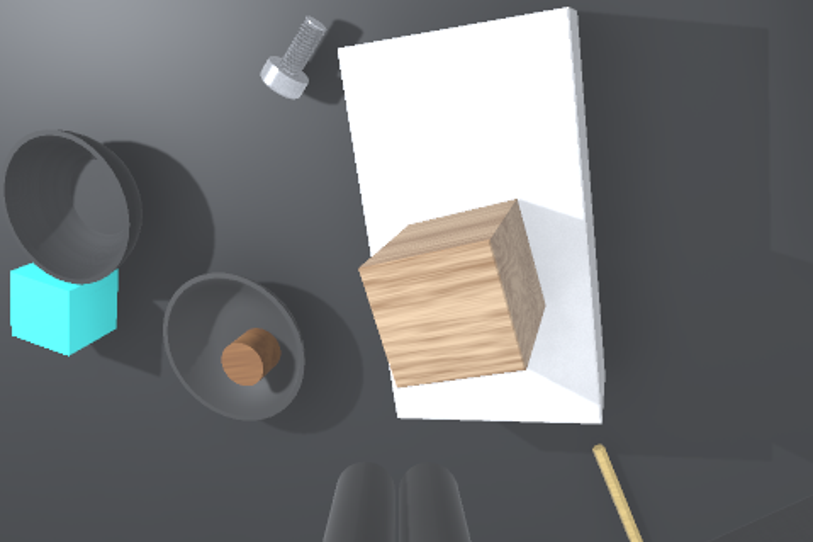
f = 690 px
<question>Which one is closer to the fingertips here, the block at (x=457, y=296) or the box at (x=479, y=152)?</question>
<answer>the block</answer>
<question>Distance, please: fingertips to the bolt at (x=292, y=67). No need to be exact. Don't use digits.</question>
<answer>twenty-five centimetres</answer>
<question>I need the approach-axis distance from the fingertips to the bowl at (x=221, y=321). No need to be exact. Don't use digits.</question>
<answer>twenty-seven centimetres</answer>
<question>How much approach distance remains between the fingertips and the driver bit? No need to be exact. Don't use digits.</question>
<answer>twenty-two centimetres</answer>
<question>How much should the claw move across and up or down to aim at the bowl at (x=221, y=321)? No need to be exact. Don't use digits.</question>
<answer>left by eleven centimetres and up by zero centimetres</answer>
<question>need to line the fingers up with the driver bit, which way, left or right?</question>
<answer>right</answer>
